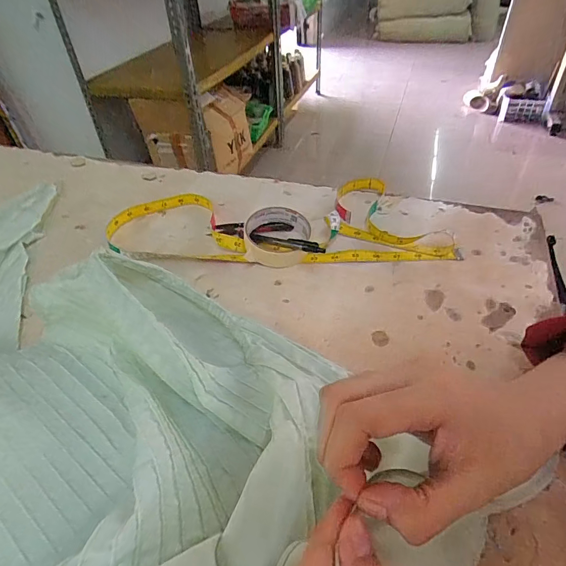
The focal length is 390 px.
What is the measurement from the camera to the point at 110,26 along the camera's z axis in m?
1.341

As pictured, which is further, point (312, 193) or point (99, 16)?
point (99, 16)

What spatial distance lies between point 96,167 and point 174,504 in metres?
0.616

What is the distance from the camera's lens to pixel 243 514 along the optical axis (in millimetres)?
218

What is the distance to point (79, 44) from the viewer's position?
55.97 inches

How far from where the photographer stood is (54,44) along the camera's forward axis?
1452 millimetres

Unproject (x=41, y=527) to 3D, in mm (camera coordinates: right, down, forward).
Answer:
(-170, 172, 271)

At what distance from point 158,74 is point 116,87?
0.256 m

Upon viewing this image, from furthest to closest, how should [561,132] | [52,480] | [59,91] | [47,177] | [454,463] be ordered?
[561,132] > [59,91] > [47,177] > [52,480] > [454,463]

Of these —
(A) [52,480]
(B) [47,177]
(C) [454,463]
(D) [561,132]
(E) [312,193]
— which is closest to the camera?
(C) [454,463]

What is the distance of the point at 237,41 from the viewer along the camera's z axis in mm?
2083

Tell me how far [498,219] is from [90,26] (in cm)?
151.9

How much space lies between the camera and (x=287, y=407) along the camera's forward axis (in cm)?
27.6

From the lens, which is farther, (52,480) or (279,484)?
(52,480)

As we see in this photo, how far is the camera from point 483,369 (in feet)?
1.163

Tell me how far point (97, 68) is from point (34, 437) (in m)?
1.595

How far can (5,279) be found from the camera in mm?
458

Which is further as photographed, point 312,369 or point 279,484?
point 312,369

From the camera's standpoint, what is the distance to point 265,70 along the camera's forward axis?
2338 mm

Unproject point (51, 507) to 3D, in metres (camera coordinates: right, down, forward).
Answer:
(-0.169, 0.164, 0.281)

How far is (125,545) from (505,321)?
0.375 m

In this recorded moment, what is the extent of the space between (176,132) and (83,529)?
1.508m

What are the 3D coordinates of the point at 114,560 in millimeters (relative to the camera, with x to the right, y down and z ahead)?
(-88, 145, 201)
